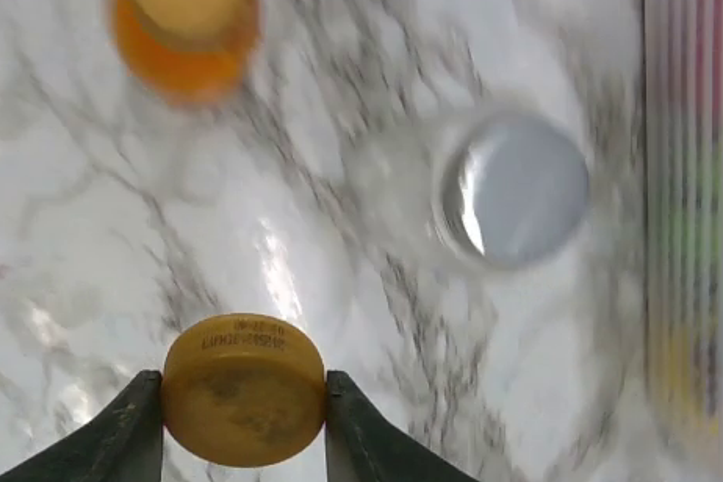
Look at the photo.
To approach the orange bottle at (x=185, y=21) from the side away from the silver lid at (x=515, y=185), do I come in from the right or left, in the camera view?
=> Left.
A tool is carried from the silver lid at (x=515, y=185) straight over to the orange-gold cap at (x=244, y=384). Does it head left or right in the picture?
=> Left.
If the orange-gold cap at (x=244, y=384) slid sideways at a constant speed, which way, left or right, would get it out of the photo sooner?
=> Left.
